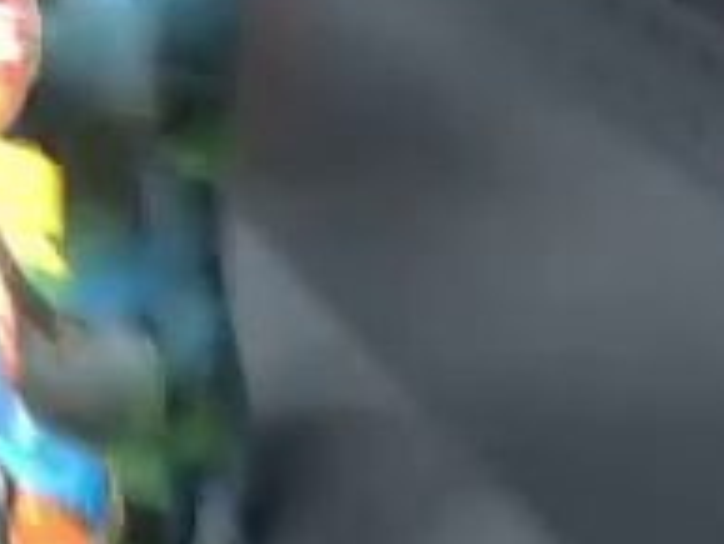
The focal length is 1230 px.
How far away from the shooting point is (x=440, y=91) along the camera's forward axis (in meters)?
0.505

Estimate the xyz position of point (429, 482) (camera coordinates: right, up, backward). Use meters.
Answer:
(0.018, -0.060, -0.346)

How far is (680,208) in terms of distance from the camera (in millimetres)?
447

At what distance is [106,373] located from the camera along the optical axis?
0.791 feet

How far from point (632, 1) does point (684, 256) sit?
101 millimetres

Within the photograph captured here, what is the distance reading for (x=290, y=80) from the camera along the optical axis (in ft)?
1.676

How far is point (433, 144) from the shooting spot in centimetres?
47.4

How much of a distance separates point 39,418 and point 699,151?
28.5cm

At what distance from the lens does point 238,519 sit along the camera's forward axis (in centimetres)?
29.5

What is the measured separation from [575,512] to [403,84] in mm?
228

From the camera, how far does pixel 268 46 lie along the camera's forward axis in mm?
535

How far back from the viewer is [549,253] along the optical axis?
42.3 cm

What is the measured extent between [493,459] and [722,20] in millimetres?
180

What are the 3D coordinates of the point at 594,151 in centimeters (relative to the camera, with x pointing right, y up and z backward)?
(8.7, 4.5, -47.5)

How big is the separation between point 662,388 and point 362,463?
0.095 meters

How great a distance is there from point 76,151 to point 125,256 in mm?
25

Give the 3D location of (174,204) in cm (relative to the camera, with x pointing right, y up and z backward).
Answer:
(-3.5, 1.2, -22.2)

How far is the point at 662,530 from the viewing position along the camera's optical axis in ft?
1.095
